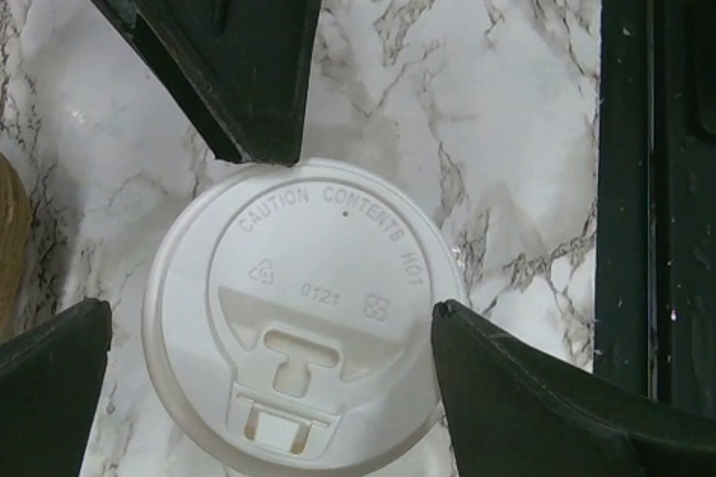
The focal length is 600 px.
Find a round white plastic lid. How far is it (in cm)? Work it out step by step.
Position in the image: (298, 279)
Opposite edges: (148, 290), (429, 347)
Size in pixels = sqrt((429 - 148)**2 + (347 - 290)**2) = 287 px
Real size ~ 7.3 cm
Distance from the camera = focal length * real size / size in pixels = 600 * 7.3 / 287 = 15.3 cm
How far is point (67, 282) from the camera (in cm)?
27.6
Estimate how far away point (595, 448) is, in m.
0.070
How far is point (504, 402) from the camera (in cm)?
10.1
